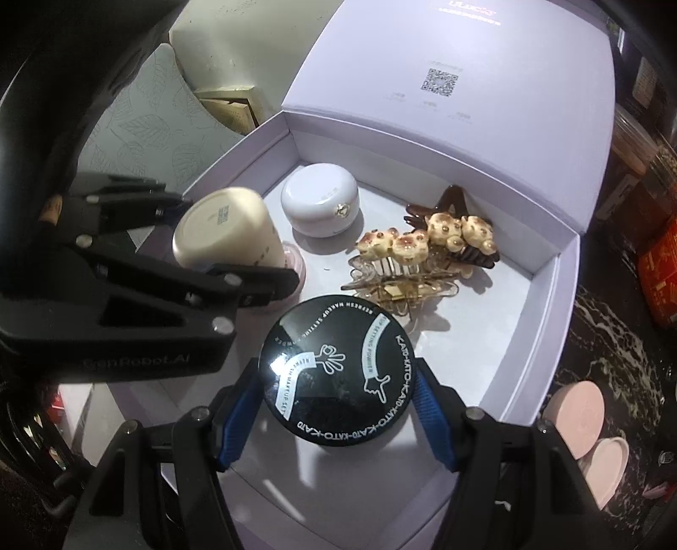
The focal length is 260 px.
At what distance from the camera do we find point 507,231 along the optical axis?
0.434 feet

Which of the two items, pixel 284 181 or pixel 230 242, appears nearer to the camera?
pixel 230 242

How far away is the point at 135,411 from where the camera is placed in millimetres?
102

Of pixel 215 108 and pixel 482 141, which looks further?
pixel 215 108

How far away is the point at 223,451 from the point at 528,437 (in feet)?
0.33

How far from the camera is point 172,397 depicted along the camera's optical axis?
0.15m

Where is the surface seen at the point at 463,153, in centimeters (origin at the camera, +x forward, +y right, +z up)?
(11.6, 7.0, 7.7)

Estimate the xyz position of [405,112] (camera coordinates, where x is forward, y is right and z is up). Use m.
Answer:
(0.124, 0.042, 0.108)

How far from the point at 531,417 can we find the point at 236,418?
0.359ft

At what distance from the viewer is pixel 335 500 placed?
11.4 cm

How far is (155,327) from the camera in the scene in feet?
0.20

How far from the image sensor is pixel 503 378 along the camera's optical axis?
11.4cm

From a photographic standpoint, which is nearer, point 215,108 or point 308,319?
point 308,319

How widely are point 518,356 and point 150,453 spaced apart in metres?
0.17

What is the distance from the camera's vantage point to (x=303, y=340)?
0.362 feet

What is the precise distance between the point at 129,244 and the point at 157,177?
22.8 cm

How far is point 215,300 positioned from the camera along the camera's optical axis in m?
0.08

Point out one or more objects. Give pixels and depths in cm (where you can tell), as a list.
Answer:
- black round powder jar (338, 368): 10.5 cm
- pink blush compact (293, 264)
